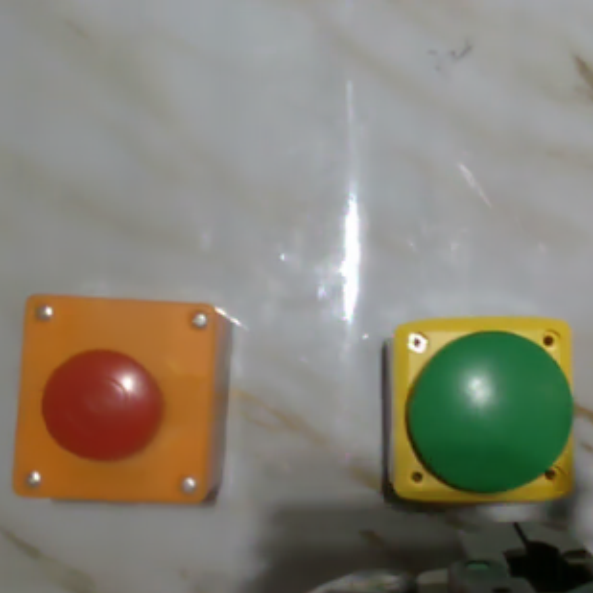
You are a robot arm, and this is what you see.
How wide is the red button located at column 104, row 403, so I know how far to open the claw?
Around 4.1 cm

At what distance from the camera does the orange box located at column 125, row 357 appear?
Around 31.7 cm

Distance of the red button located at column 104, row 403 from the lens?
Around 31.1 cm

